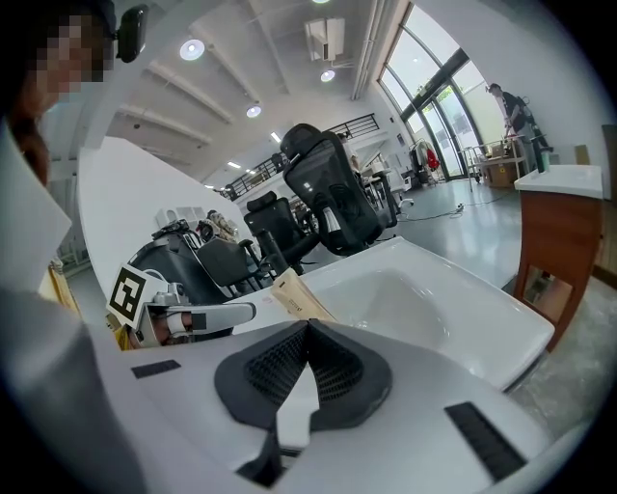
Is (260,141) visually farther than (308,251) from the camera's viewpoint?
Yes

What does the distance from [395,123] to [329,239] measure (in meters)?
5.36

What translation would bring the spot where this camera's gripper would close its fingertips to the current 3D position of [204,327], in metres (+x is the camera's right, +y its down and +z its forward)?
(-0.111, 0.036, 0.024)

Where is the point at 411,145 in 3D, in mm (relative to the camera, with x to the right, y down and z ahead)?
(3182, -3238, 3476)

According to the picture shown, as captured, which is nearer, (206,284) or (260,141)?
(206,284)

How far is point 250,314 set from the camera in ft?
0.54

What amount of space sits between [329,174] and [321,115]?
226.67 inches

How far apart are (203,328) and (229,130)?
20.812 feet

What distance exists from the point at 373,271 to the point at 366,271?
0.058ft

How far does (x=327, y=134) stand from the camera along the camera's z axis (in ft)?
2.02

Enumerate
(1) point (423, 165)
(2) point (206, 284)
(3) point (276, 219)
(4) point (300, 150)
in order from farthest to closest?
(1) point (423, 165) → (3) point (276, 219) → (2) point (206, 284) → (4) point (300, 150)

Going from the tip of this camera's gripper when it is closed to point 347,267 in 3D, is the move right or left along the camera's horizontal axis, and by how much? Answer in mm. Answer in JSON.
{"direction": "right", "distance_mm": 107}

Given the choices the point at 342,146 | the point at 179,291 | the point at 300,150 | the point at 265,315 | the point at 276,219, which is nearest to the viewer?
the point at 179,291

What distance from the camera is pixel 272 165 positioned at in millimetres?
5175

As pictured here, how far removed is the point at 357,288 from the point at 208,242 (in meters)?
1.16

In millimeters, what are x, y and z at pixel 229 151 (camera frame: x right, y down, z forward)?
(-3032, -3638, 4527)

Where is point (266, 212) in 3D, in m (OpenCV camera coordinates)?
(-0.456, -0.370, 1.471)

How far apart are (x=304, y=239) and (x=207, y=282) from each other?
0.90m

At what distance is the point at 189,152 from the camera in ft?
12.33

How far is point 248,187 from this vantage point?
208.05 inches

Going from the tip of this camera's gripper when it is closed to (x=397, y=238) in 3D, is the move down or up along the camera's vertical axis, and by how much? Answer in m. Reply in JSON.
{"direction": "up", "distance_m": 0.080}

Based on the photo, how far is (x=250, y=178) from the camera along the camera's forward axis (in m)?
5.26

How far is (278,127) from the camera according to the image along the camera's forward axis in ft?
14.99

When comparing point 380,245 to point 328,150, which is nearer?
point 380,245

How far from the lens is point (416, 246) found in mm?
306

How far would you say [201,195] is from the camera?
2.88 metres

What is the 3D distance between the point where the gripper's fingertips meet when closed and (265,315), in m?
0.31
